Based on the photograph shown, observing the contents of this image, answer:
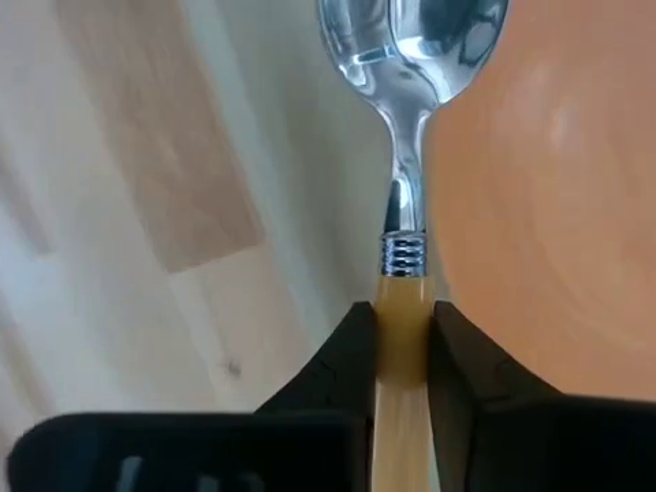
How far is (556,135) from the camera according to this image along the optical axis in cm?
16.2

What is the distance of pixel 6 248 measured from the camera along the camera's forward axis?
0.648 ft

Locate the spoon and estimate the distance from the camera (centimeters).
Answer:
(412, 41), 9.4 centimeters

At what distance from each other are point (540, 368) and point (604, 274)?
0.147ft

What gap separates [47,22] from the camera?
0.579 feet

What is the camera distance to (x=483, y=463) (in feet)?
0.205

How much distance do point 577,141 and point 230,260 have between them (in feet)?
0.471

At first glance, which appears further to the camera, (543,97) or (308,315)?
(308,315)

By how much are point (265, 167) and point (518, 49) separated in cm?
10.3

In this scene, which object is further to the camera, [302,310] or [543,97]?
[302,310]

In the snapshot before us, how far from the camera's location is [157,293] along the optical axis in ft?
0.644

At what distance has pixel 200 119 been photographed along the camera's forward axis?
179mm

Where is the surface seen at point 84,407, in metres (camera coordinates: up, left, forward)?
(-0.077, 0.115, 0.211)

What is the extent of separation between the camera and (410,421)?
3.77 inches

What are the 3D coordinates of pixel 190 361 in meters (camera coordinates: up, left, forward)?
(-0.052, 0.062, 0.202)

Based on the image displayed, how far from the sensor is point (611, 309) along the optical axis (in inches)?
6.79

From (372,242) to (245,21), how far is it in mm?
98
